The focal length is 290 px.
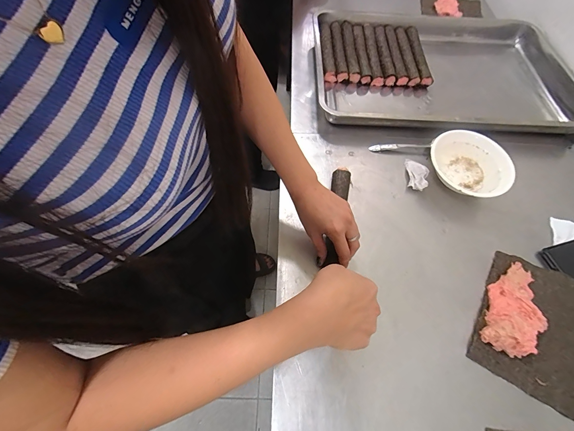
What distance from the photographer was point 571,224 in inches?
20.04

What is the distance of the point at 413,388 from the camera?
1.281 ft

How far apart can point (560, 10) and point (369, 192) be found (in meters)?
0.917

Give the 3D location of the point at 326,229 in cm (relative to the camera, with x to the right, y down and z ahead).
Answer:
(5.5, 1.9, 40.5)

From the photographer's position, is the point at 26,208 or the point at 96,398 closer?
the point at 26,208

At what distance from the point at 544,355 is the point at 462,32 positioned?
813mm

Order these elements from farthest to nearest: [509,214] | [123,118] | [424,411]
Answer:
[509,214] > [424,411] > [123,118]

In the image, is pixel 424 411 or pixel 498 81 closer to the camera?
pixel 424 411

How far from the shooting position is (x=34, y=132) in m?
0.126

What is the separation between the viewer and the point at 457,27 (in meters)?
0.802

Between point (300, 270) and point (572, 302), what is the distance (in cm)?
41.6

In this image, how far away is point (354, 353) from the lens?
40.3 cm

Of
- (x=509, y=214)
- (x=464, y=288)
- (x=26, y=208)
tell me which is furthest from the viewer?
(x=509, y=214)

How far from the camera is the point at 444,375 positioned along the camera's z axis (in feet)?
1.307

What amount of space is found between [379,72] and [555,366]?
626 millimetres

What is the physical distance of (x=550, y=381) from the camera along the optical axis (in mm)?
394

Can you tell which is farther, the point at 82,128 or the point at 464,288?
the point at 464,288

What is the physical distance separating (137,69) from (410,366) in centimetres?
45.6

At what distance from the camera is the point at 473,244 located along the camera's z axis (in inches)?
19.55

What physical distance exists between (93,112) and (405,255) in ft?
1.505

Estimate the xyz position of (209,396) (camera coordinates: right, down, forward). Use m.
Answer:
(-0.060, 0.140, 0.225)

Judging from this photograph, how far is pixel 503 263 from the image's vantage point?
47.9cm

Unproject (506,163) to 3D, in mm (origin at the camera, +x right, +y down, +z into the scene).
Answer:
(400, -94, 527)
